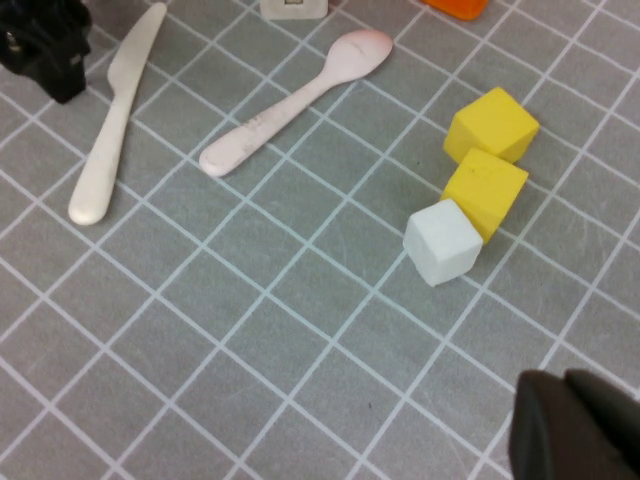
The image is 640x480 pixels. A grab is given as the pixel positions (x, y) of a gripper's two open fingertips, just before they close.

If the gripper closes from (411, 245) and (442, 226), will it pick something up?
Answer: No

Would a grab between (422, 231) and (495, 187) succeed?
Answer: No

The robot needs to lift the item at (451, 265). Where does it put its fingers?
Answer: [[402, 215], [479, 278]]

